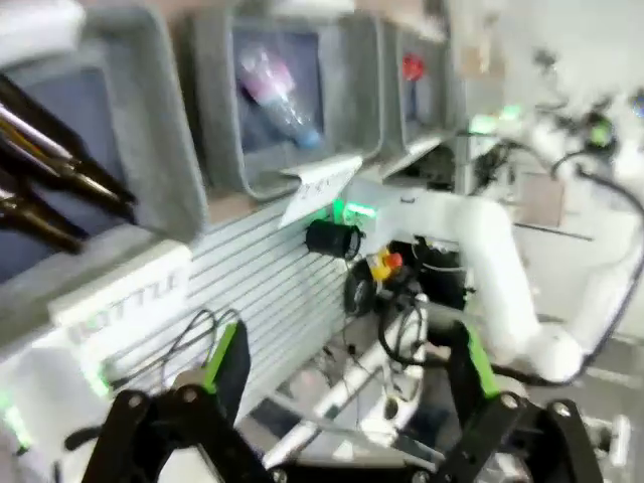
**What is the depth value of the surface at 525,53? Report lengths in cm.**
242.9 centimetres

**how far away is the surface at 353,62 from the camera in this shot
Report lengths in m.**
0.521 metres

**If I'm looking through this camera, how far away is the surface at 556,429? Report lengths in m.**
0.077 metres

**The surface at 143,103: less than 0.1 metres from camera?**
no

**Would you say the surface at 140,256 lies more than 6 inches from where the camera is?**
yes

